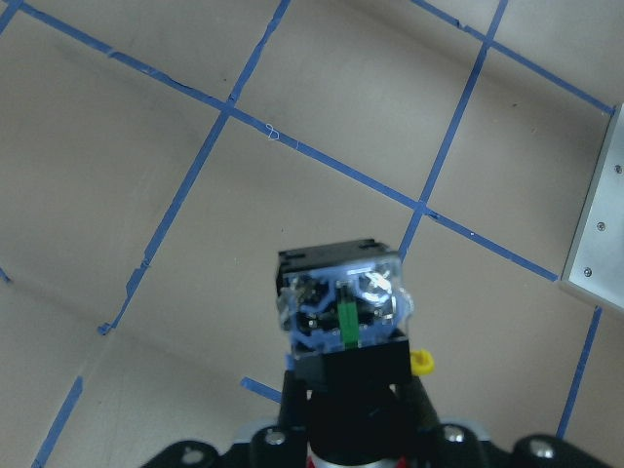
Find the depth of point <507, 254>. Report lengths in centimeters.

52.5 cm.

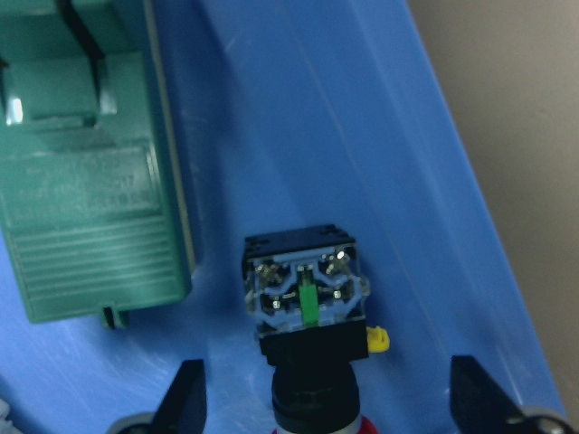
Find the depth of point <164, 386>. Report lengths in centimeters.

16.0 cm.

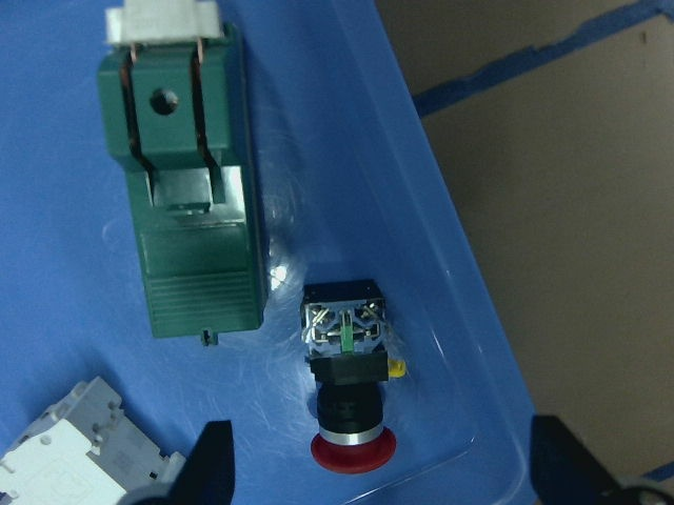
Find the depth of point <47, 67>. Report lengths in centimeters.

18.2 cm.

